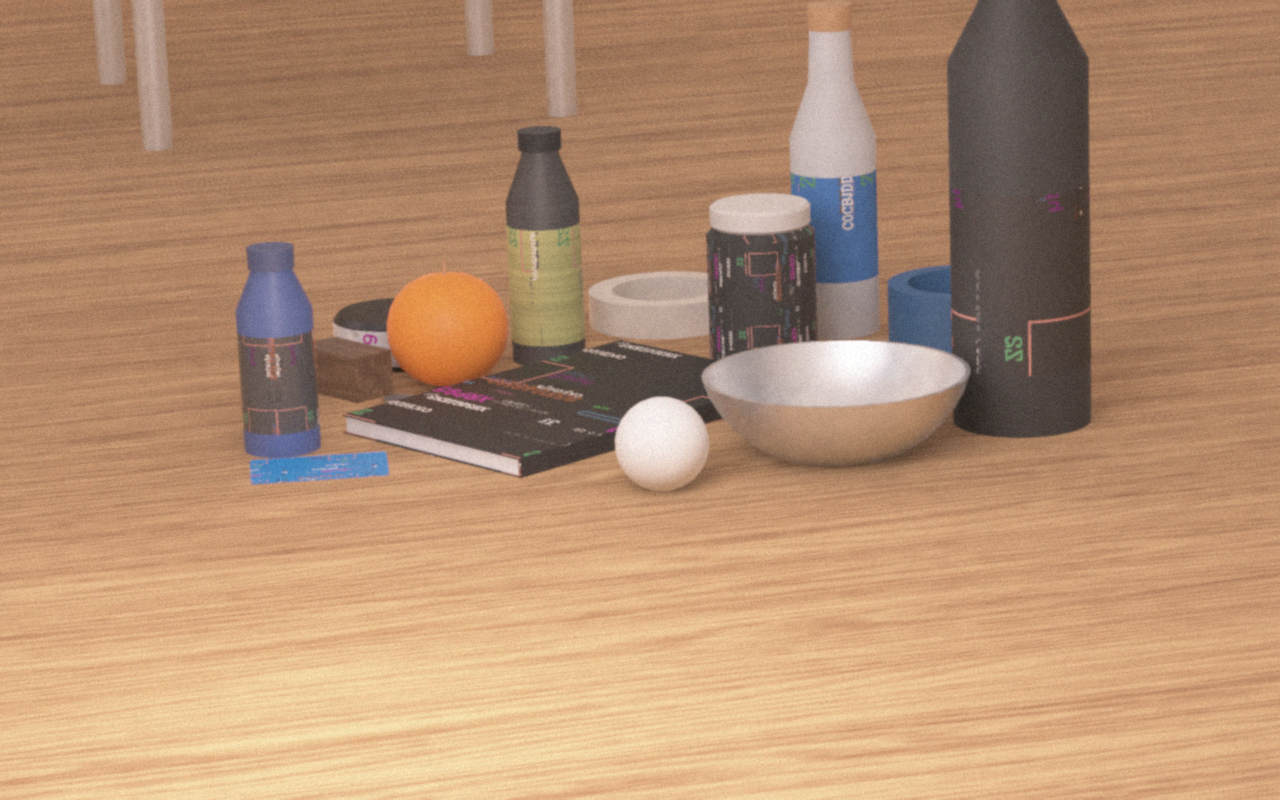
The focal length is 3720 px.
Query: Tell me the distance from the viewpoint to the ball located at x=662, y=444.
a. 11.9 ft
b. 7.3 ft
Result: b. 7.3 ft
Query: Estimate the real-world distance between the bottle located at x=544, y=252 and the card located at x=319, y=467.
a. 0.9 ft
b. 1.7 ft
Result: a. 0.9 ft
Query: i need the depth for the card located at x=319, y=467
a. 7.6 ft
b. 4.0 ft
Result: a. 7.6 ft
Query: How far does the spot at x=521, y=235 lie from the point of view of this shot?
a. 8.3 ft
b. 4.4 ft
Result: a. 8.3 ft
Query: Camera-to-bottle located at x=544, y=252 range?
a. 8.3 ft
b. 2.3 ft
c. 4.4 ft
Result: a. 8.3 ft
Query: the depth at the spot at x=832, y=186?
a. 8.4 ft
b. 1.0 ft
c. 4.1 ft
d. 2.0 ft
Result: a. 8.4 ft
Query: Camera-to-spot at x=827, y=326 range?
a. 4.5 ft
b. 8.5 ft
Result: b. 8.5 ft
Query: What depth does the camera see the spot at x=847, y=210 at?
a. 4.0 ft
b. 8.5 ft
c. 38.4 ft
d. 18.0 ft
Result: b. 8.5 ft
